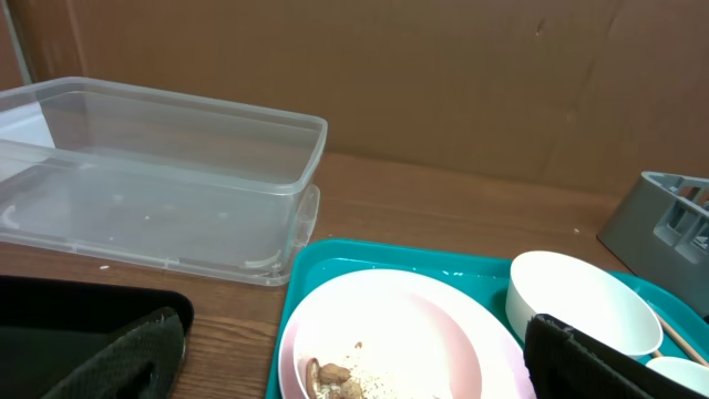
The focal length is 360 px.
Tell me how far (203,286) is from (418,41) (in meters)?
0.438

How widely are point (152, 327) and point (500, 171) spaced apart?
631mm

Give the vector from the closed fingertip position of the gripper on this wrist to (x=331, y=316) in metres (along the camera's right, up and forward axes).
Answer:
(-0.018, -0.061, 0.199)

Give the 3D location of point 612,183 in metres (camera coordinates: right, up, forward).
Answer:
(0.458, 0.031, 0.636)

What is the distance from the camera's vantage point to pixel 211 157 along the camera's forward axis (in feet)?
1.510

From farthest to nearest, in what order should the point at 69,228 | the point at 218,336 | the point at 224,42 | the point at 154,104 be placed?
the point at 224,42, the point at 154,104, the point at 69,228, the point at 218,336

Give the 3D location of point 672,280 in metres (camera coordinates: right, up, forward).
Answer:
(0.353, -0.089, 0.396)

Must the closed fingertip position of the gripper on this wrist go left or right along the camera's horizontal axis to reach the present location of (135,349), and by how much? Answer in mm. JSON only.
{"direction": "left", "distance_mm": 46}

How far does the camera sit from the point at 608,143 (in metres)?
0.599

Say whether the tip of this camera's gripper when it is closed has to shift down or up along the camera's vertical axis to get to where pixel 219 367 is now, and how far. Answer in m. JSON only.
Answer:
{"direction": "down", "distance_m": 0.086}

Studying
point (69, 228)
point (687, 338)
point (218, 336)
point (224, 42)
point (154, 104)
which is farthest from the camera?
point (224, 42)

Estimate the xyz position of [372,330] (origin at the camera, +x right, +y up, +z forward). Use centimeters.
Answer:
(1.4, -10.3, 28.5)

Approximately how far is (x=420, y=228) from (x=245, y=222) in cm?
23.5

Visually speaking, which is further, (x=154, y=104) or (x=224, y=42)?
(x=224, y=42)

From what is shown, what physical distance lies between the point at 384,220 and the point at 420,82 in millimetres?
239

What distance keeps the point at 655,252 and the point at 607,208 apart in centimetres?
19.3

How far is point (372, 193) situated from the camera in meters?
0.513

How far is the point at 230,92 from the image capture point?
1.904 ft

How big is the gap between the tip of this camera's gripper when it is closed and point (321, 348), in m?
0.183

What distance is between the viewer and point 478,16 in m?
0.507

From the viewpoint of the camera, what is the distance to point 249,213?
290 millimetres

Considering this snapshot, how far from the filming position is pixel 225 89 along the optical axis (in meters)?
0.577

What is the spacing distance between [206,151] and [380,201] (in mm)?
236

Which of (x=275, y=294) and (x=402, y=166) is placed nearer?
(x=275, y=294)

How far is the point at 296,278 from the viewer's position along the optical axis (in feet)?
1.050

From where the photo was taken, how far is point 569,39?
20.41 inches
